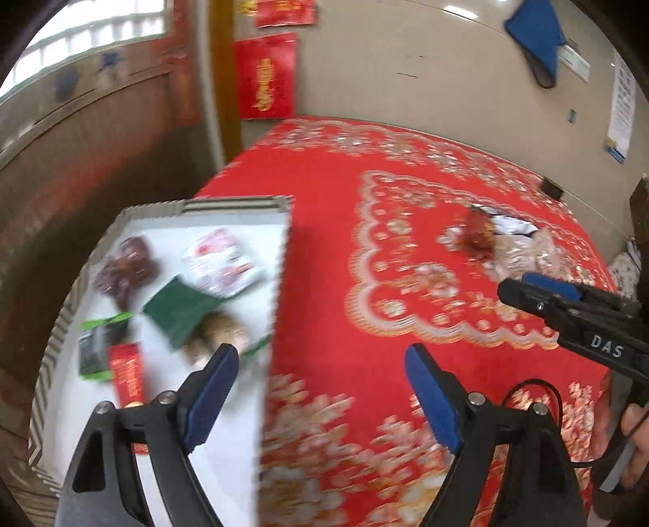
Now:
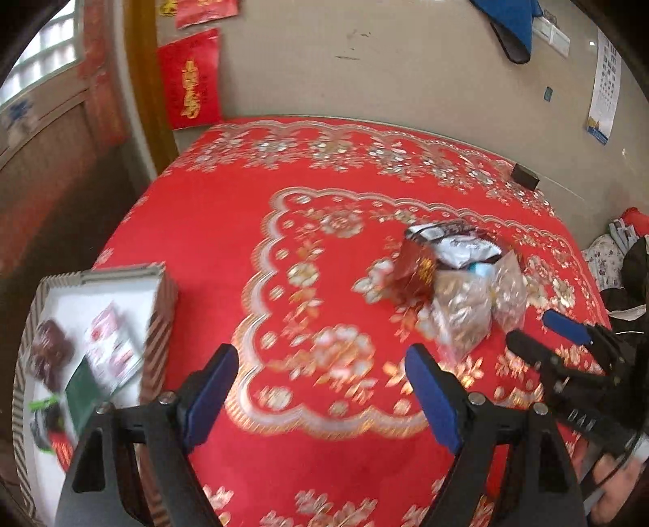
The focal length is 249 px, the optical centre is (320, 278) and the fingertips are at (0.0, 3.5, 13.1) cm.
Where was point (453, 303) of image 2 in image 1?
[510, 253]
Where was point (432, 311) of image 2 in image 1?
[493, 263]
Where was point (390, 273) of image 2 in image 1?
[461, 235]
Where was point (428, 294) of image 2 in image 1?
[490, 250]
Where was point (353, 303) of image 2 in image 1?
[439, 249]
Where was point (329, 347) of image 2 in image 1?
[428, 275]
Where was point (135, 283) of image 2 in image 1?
[252, 213]
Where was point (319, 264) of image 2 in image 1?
[410, 221]
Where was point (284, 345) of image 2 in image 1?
[393, 270]
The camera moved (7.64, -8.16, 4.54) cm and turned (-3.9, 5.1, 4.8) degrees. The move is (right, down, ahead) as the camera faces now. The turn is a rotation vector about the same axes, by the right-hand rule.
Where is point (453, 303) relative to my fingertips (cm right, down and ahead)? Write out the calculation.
In image 1: (510, 253)
Lens distortion: too large to triangulate
Estimated depth: about 19.0 cm
Right of the camera: about 11.4 cm
Down from the camera: about 2.1 cm
Offset = (right, down, depth) - fingertips = (11.4, 2.1, 19.0) - (0.0, 3.5, 13.1) = (11.4, -1.4, 5.9) cm
Between the fingers? no
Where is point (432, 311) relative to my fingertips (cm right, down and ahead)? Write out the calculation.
In image 1: (493, 263)
Lens distortion: too large to triangulate
Estimated depth: about 21.5 cm
Right of the camera: about 10.5 cm
Down from the camera: about 3.0 cm
Offset = (right, down, depth) - fingertips = (10.5, 3.0, 21.5) - (0.0, 3.5, 13.1) = (10.5, -0.5, 8.4) cm
Between the fingers? no
